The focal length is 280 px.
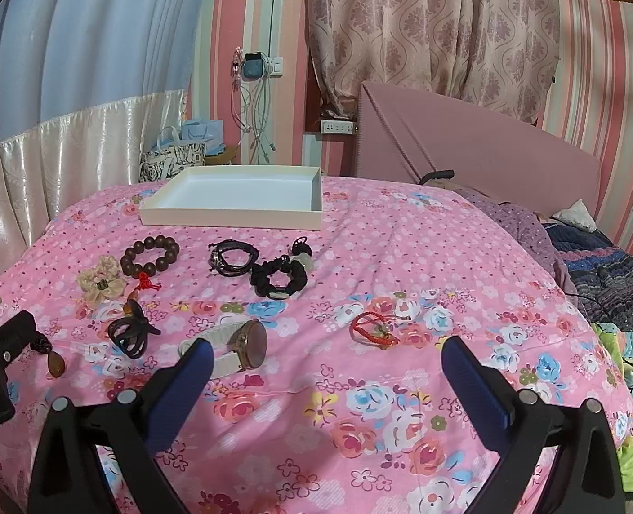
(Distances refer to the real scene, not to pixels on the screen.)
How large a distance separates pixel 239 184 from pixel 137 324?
444 millimetres

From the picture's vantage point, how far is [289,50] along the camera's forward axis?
37.77 inches

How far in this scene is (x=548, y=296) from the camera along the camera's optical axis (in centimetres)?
31.8

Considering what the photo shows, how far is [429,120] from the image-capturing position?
1.079m

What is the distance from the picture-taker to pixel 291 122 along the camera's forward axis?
3.797 ft

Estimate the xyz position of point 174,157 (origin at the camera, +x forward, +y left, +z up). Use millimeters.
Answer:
(803, 479, 335)

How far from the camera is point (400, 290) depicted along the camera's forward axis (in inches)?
13.18

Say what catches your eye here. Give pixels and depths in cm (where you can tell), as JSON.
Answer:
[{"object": "brown bead bracelet", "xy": [150, 255]}, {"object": "black scrunchie", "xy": [278, 277], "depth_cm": 34.5}, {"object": "empty white tray", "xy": [231, 219], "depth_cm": 43.3}, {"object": "dark cord bracelet", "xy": [233, 257]}, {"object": "white-strap watch", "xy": [240, 344], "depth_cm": 21.7}, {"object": "red cord bracelet", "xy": [372, 329]}]

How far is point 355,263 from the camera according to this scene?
380mm

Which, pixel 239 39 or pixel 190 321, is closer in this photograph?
pixel 190 321

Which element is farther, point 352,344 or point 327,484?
point 352,344

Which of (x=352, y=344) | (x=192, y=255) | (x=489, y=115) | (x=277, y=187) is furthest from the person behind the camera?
(x=489, y=115)

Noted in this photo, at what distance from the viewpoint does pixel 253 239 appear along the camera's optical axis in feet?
1.372

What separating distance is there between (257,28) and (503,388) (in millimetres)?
1363

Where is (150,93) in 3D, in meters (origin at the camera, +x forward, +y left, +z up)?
(0.686, 0.560, 0.544)

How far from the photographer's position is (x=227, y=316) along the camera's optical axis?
0.283 meters

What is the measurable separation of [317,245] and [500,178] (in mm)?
1322

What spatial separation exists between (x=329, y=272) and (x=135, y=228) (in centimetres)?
35.7
